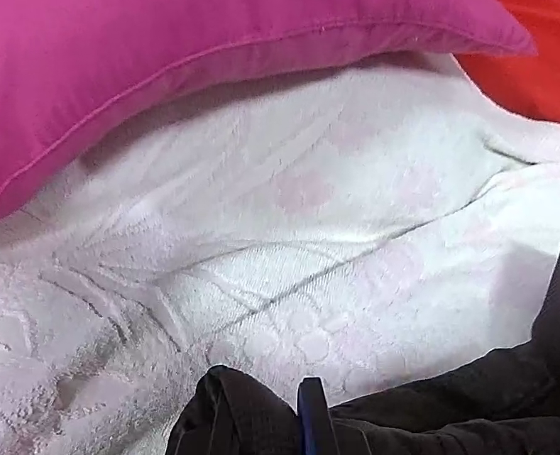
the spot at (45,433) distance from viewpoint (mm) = 163
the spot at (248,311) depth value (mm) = 231
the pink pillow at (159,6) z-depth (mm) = 159
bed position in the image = (194,233)
